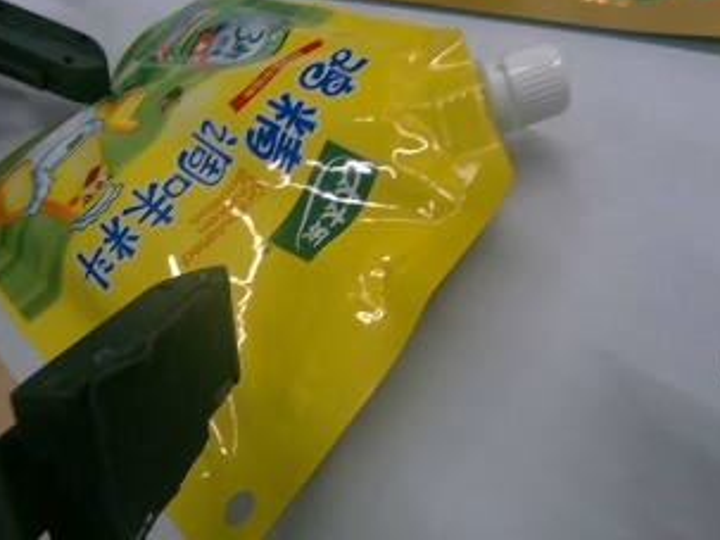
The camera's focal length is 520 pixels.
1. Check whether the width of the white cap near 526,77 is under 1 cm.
no
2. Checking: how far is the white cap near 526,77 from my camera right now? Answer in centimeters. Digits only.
13.6
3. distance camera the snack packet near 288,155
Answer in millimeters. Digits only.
149
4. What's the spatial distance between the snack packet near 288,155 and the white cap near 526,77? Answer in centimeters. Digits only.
7.0
